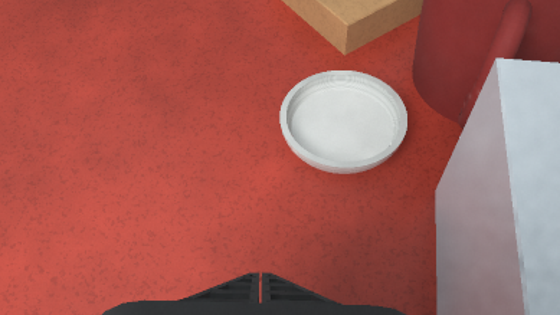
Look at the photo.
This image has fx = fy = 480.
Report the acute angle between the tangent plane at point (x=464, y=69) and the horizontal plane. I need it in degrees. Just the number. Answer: 87
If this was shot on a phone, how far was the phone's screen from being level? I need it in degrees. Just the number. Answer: 35
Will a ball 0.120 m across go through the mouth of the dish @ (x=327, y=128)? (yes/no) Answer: no
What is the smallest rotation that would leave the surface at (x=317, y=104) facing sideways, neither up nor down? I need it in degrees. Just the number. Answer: 89
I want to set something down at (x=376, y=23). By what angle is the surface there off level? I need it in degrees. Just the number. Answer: 90
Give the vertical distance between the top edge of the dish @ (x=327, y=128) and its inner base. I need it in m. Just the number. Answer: 0.009
